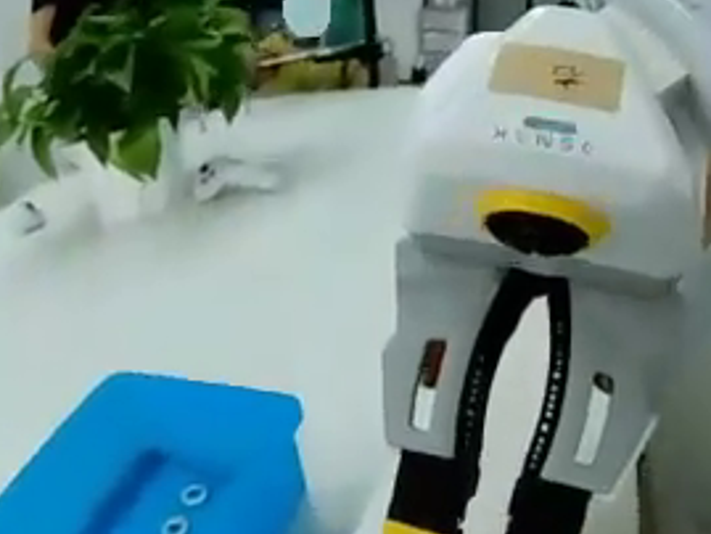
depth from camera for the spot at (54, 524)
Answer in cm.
Looks like 22.1 centimetres.
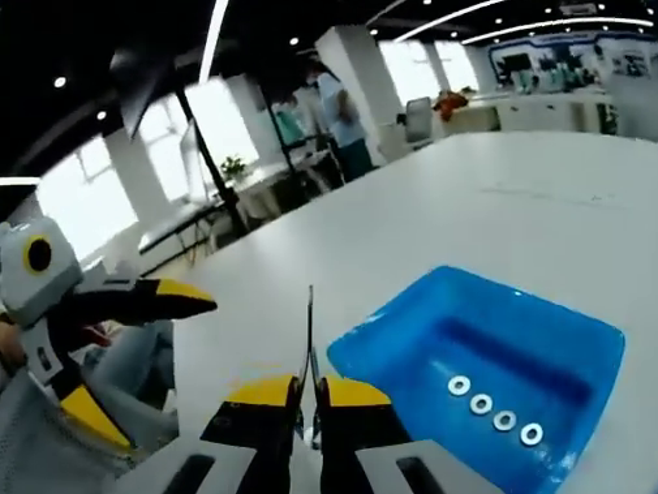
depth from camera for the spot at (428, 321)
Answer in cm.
Looks like 21.5 centimetres.
